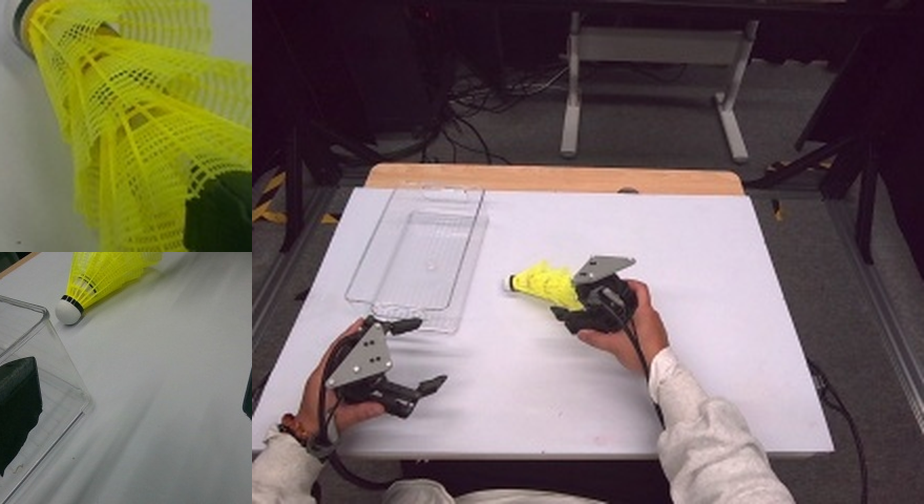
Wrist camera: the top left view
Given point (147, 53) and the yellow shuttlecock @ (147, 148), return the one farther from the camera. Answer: point (147, 53)
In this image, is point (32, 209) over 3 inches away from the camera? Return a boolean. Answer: True
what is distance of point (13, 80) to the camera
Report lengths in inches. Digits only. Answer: 7.3
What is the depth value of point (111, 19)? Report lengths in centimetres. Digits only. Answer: 14.1
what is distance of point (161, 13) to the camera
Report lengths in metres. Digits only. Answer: 0.147
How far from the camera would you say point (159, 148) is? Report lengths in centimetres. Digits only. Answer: 10.1
